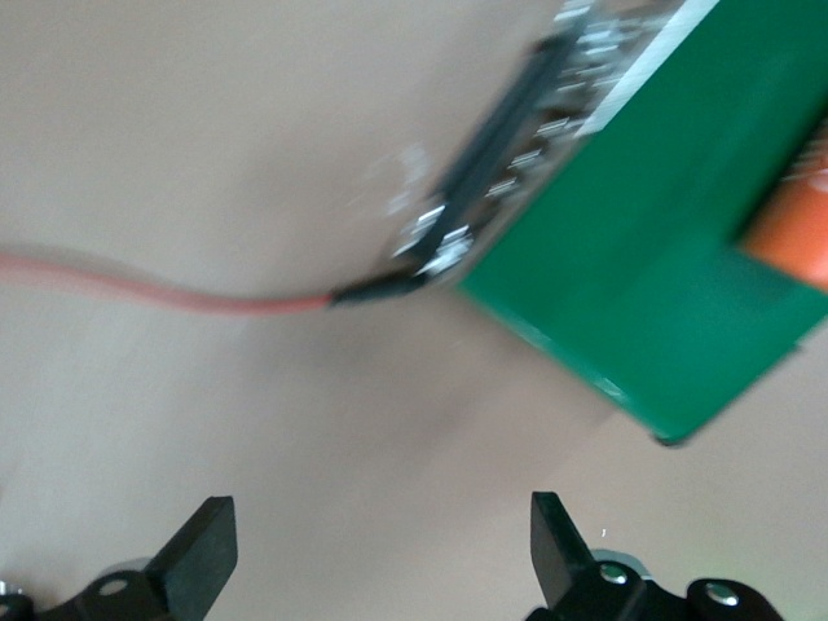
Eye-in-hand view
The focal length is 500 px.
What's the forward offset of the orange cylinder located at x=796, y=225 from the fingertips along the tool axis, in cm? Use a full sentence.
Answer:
Along the gripper's pointing direction, the orange cylinder located at x=796, y=225 lies ahead of the fingertips by 4.3 centimeters.
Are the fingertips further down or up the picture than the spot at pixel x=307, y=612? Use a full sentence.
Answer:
In the picture, the fingertips appear further up.
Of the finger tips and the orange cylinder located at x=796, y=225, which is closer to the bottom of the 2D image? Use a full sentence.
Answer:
The finger tips are closer to the bottom edge than the orange cylinder located at x=796, y=225.
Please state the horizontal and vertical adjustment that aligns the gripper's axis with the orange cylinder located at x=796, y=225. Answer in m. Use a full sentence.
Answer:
The sideways and vertical offset from the gripper's axis to the orange cylinder located at x=796, y=225 is 0.162 meters right and 0.095 meters up.
